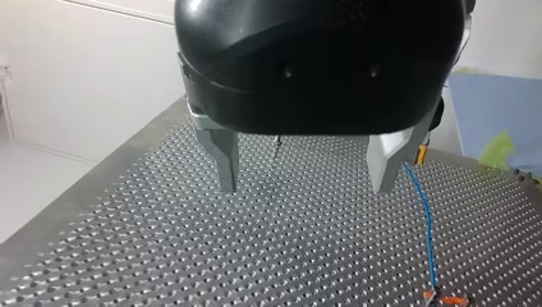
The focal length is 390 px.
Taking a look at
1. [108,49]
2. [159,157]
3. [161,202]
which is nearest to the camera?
[161,202]

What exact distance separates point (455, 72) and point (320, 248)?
99.2 centimetres

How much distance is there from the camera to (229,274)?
0.482 metres

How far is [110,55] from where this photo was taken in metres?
1.452

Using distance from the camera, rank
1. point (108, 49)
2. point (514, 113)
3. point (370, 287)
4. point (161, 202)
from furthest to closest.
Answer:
point (108, 49)
point (514, 113)
point (161, 202)
point (370, 287)

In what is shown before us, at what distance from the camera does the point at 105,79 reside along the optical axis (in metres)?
1.509

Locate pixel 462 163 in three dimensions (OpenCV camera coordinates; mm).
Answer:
(414, -6, 864)

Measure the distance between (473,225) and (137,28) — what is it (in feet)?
4.048

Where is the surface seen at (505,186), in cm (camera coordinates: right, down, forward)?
(47.7, 4.2, 80.8)

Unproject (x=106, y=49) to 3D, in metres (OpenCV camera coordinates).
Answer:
(-0.623, -0.430, 1.441)

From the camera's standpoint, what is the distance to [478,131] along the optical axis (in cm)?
104.3

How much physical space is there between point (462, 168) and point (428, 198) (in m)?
0.187

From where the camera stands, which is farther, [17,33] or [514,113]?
[17,33]

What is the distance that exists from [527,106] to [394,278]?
2.805 feet

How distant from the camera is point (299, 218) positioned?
1.966 ft

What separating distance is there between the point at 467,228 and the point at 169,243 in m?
0.482

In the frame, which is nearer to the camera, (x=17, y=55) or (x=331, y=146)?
(x=331, y=146)

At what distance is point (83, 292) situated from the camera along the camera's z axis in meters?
0.426

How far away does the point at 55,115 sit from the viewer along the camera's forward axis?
1657mm

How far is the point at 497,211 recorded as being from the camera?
71.6 centimetres

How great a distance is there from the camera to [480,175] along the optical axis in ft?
2.709

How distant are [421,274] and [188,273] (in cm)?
31.6

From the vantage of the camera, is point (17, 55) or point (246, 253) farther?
point (17, 55)
